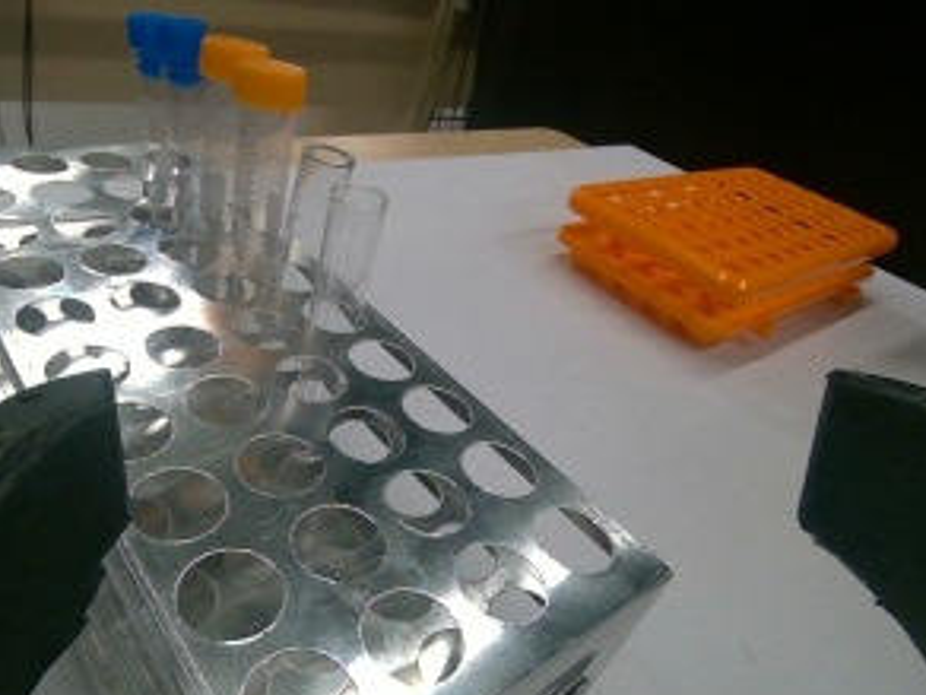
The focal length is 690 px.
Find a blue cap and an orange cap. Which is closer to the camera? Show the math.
Blue cap: pixel (182, 33), depth: about 22.5 cm
Orange cap: pixel (264, 84), depth: about 19.3 cm
Comparison: 19.3 < 22.5
Closer to the camera: orange cap
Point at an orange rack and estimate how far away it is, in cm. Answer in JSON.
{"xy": [718, 245], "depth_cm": 39.5}
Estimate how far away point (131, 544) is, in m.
0.127
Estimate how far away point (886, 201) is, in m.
1.051
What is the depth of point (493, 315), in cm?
37.3
